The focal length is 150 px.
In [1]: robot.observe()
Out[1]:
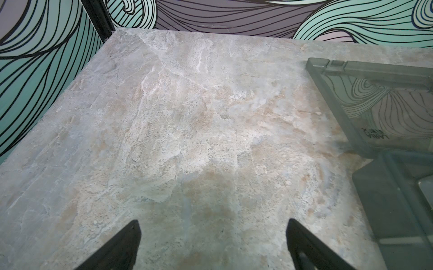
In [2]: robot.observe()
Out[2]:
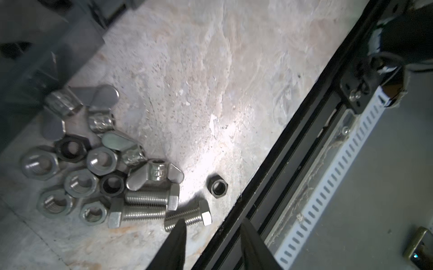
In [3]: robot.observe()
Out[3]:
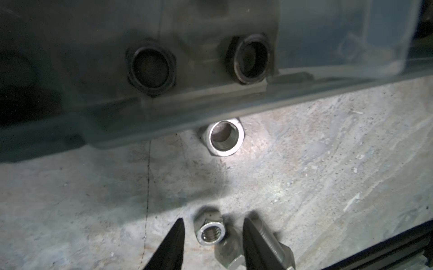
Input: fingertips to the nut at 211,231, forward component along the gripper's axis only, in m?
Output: Roughly 0.01m.
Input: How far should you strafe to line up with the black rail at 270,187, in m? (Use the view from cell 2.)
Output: Right 0.08m.
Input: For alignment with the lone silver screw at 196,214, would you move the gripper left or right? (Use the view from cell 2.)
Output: Left.
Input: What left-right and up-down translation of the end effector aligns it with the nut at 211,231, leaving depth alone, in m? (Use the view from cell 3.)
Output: Left 0.00m, down 0.02m.
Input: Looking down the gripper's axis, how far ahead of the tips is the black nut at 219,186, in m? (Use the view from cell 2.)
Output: Roughly 0.08m.
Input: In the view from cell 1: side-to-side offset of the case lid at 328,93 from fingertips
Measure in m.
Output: Right 0.18m.
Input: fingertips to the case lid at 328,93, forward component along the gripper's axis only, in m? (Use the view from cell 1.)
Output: Roughly 0.17m.
